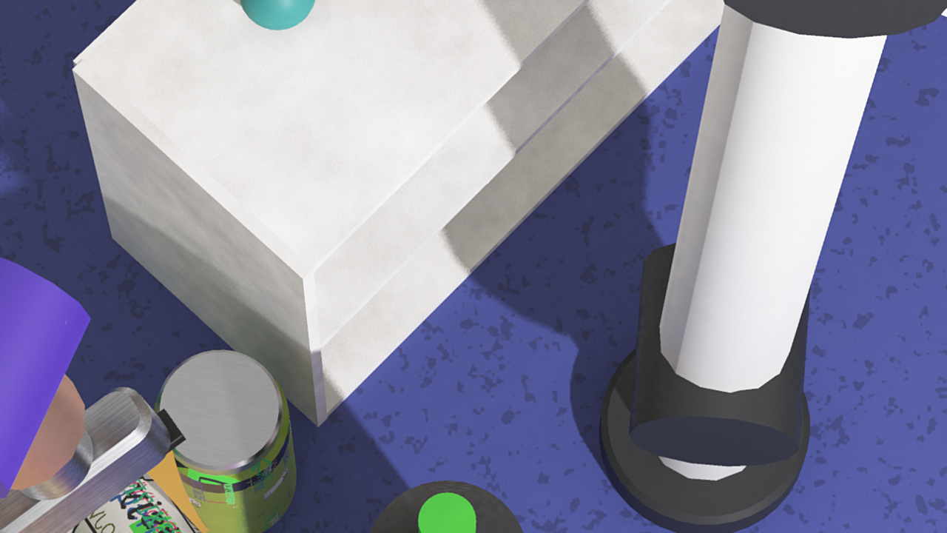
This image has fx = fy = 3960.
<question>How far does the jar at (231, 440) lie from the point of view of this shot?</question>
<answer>Around 2.25 meters.</answer>
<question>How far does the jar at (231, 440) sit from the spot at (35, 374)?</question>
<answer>roughly 0.33 meters</answer>
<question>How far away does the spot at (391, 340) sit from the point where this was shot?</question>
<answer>Close to 2.42 meters.</answer>
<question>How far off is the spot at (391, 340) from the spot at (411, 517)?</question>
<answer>Estimated: 0.32 meters.</answer>
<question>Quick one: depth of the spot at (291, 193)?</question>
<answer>That's 2.16 meters.</answer>
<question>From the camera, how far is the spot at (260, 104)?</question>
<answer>Looks like 2.18 meters.</answer>
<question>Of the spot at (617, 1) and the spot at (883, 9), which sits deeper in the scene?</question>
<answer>The spot at (617, 1) is further away.</answer>
